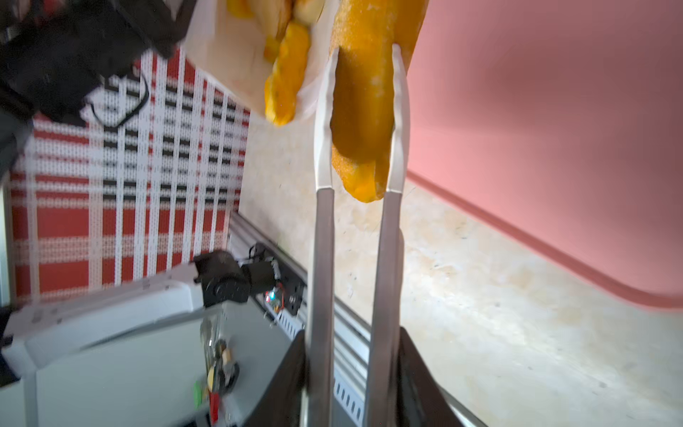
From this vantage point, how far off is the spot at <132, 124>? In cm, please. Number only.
54

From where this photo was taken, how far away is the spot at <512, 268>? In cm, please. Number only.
21

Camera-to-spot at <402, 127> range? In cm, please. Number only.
10

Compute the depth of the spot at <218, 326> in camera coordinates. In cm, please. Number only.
77

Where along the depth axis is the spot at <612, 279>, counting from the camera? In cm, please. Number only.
17

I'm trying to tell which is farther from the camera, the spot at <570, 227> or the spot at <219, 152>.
spot at <219, 152>

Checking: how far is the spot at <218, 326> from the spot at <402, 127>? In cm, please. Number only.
89

